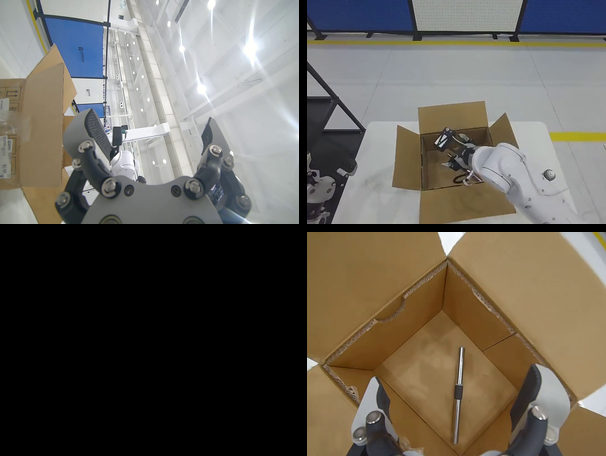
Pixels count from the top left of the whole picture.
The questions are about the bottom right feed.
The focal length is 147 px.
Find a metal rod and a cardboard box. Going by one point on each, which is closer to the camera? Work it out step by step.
Metal rod: at (457, 393), depth ≈ 34.2 cm
Cardboard box: at (481, 291), depth ≈ 21.7 cm
Comparison: 21.7 < 34.2
Answer: cardboard box
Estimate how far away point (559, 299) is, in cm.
19.2
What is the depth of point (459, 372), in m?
0.349
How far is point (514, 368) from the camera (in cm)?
30.1
